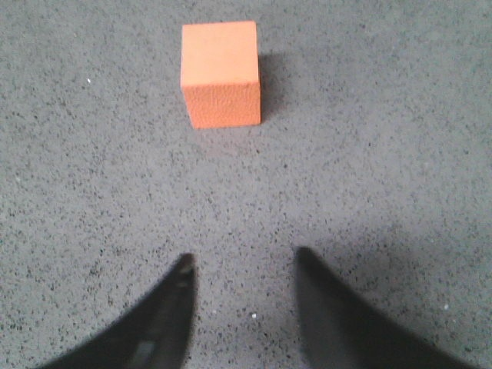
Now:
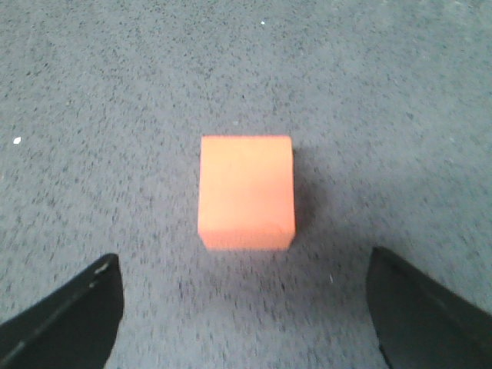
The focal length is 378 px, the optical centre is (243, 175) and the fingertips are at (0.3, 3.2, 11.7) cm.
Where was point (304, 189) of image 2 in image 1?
[274, 83]
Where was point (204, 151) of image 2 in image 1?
[184, 34]
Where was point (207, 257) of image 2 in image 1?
[193, 135]
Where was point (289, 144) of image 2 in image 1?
[253, 26]
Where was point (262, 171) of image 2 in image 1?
[232, 44]
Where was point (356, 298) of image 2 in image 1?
[319, 155]
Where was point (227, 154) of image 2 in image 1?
[203, 35]
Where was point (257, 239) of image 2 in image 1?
[232, 103]
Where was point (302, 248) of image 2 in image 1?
[273, 124]
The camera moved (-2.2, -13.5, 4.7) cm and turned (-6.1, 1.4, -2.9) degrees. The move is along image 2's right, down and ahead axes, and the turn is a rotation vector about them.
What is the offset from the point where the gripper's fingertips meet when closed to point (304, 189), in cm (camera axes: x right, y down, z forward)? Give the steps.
In image 1: (274, 83)
Lens distortion: small
With the camera's turn undone = (274, 83) rotated by (6.1, -1.4, 2.9) degrees = (271, 41)
Disparity in y = 41 − 189 = -148 px
Pixels from centre = 41 − 175 = -134 px
Depth = (focal length × move down − pixels from centre × move ahead) / disparity = (378 × (-13.5) − (-134) × 4.7) / (-148) = (-5103 − (-629.8)) / (-148) = -4473.2 / (-148) = 30.2 cm
Right of the camera = (x − centre x) × depth / focal length = (304 − 243) × 30.2 / 378 = 4.9 cm
Down from the camera = (y − centre y) × depth / focal length = (189 − 175) × 30.2 / 378 = 1.1 cm
Offset = (right, down, depth) − fingertips = (4.9, 1.1, 30.2) − (0.3, 3.2, 11.7) = (4.6, -2.1, 18.5) cm
Would the fingertips close on that exact spot? no
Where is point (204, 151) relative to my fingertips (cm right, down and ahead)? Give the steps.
In image 1: (184, 34)
Lens distortion: small
With the camera's turn undone = (184, 34) rotated by (6.1, -1.4, 2.9) degrees = (180, -18)
Disparity in y = -18 − 151 = -169 px
Pixels from centre = -18 − 175 = -193 px
Depth = (focal length × move down − pixels from centre × move ahead) / disparity = (378 × (-13.5) − (-193) × 4.7) / (-169) = (-5103 − (-907.1)) / (-169) = -4195.9 / (-169) = 24.8 cm
Right of the camera = (x − centre x) × depth / focal length = (204 − 243) × 24.8 / 378 = -2.6 cm
Down from the camera = (y − centre y) × depth / focal length = (151 − 175) × 24.8 / 378 = -1.6 cm
Offset = (right, down, depth) − fingertips = (-2.6, -1.6, 24.8) − (0.3, 3.2, 11.7) = (-2.9, -4.8, 13.1) cm
Would the fingertips close on that exact spot? no
